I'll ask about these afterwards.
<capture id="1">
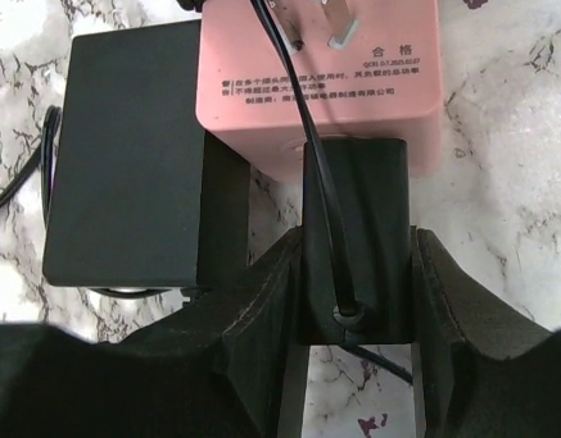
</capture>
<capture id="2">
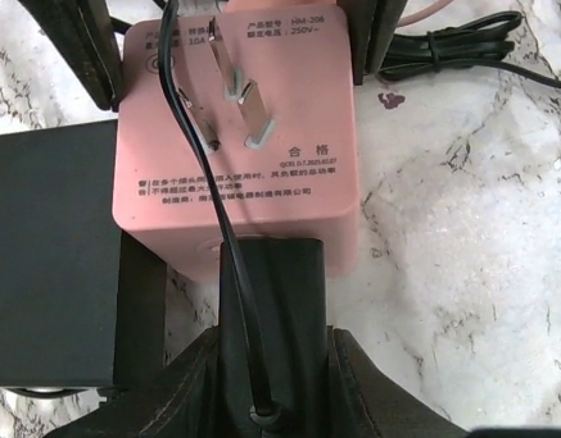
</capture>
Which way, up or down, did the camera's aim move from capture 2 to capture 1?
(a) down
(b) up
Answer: (a) down
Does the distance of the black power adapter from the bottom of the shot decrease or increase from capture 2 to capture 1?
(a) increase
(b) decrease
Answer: (a) increase
